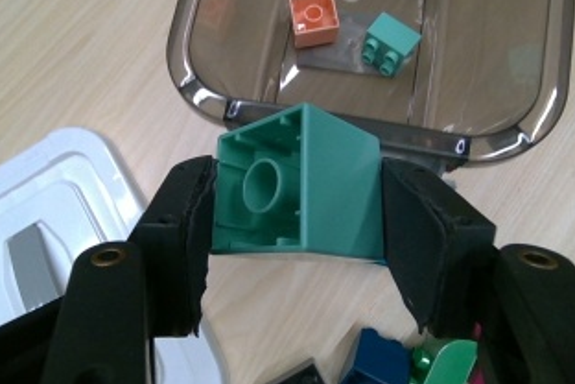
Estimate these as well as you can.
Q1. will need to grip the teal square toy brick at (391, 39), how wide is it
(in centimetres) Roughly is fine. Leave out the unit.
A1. 3

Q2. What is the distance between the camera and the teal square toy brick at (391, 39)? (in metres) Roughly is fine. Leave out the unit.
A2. 0.27

